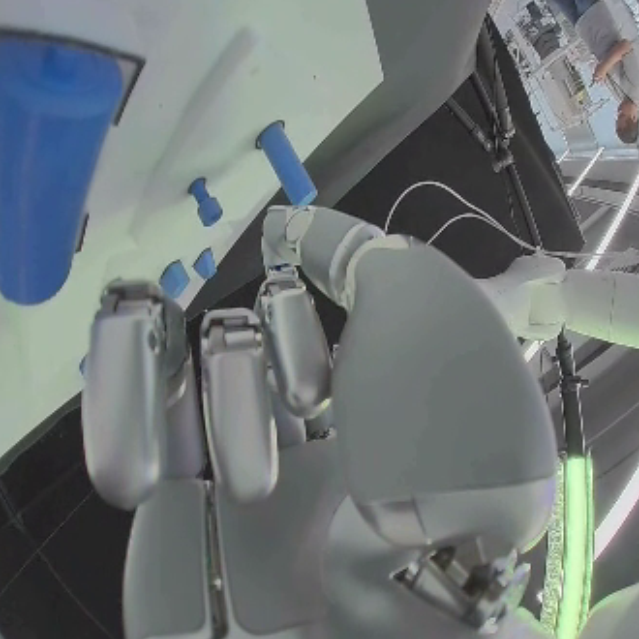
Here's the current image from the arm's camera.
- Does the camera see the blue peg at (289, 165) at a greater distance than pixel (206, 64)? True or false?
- True
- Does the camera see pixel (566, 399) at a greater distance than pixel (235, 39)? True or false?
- True
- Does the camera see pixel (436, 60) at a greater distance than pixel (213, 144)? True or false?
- True
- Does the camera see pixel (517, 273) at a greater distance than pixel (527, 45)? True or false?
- False
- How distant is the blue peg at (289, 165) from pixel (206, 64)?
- Measured in 3D, the distance from pixel (206, 64) to the blue peg at (289, 165) is 0.069 metres.
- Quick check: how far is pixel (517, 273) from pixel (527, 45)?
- The straight-line distance between pixel (517, 273) and pixel (527, 45) is 3.700 metres.
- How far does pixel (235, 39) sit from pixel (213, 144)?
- The estimated distance from pixel (235, 39) to pixel (213, 144) is 0.049 metres.
